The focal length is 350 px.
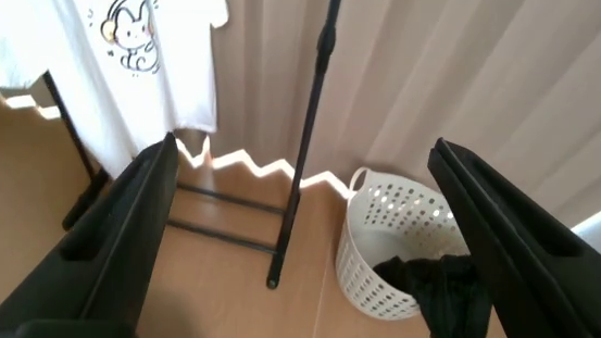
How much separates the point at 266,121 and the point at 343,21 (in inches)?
18.78

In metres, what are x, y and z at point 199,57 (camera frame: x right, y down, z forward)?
(-0.278, -0.309, 0.947)

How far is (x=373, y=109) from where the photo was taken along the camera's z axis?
1.152 m

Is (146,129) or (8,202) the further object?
(8,202)

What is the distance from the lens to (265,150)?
4.631ft

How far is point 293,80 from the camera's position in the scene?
1.167 m

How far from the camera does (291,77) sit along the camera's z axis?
1152 mm

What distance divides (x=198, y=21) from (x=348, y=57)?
41.8cm

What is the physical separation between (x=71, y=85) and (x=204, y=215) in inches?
29.54

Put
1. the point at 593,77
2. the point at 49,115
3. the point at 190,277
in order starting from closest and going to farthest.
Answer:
the point at 593,77, the point at 190,277, the point at 49,115

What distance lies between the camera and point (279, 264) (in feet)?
4.045

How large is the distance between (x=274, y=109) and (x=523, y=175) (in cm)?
88.9

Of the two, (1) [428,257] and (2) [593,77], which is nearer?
(2) [593,77]

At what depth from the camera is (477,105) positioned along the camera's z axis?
3.408 feet

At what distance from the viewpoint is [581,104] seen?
97.9 cm

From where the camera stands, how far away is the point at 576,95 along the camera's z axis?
95.7 centimetres

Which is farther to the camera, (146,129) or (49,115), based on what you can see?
(49,115)

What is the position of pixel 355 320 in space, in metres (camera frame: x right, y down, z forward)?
(0.186, 0.506, 1.188)

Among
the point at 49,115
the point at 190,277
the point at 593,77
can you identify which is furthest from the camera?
the point at 49,115

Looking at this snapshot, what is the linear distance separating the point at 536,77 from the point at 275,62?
2.338 ft

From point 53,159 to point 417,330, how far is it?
1.544 metres

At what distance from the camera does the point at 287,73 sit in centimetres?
113.2

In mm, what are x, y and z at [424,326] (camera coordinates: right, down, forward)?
(423, 538, 1217)
